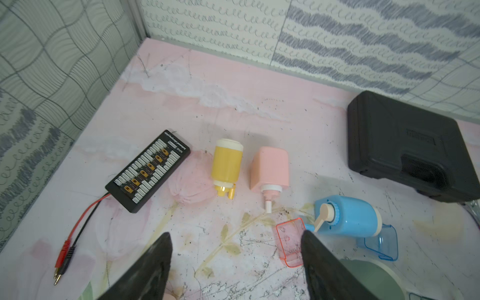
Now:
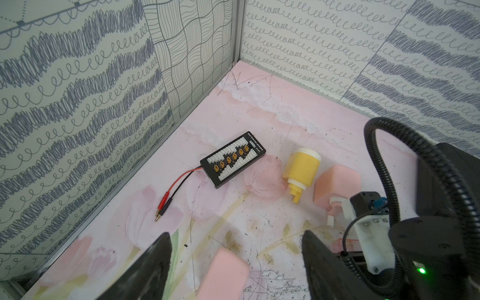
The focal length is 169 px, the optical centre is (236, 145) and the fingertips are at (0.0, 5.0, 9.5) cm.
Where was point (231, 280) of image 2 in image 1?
out of view
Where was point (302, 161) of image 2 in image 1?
[222, 158]
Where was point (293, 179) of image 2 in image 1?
[217, 180]
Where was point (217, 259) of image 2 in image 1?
out of view
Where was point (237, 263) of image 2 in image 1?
out of view
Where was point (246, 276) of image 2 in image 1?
out of view
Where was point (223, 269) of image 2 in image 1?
out of view
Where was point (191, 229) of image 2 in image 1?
[108, 275]
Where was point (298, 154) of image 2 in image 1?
[217, 150]
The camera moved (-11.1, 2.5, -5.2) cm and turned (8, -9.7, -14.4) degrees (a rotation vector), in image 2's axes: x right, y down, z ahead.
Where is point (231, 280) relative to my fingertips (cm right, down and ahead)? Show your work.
In image 1: out of view, so can't triangulate
Depth ≈ 22.0 cm
Right of the camera ≈ -0.7 cm
Down from the camera ≈ 16.5 cm
From the fingertips = (right, down, depth) - fingertips = (-0.7, 16.5, 22.0) - (0.0, 5.0, 9.5) = (-0.7, 11.5, 12.5) cm
Between the fingers? no
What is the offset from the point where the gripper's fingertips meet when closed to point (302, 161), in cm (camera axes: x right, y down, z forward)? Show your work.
In image 1: (222, 158)
Lens distortion: small
With the camera's turn undone = (222, 158) rotated by (-8, 9.7, 14.4) degrees = (245, 182)
Parallax in x = 245 - 302 = -57 px
Pixels from centre = 245 - 236 = 9 px
Depth = (focal length · move right - pixels from centre · move ahead) / parallax = (169 · (-11.1) - 9 · (-5.2)) / (-57) = (-1875.9 - (-46.8)) / (-57) = -1829.1 / (-57) = 32.1 cm
Right of the camera = (x - centre x) · depth / focal length = (302 - 236) · 32.1 / 169 = 12.5 cm
Down from the camera = (y - centre y) · depth / focal length = (161 - 145) · 32.1 / 169 = 3.0 cm
From the fingertips = (right, down, depth) - fingertips = (12.5, 3.0, 32.1) - (0.0, 5.0, 9.5) = (12.5, -2.0, 22.6) cm
Between the fingers? no
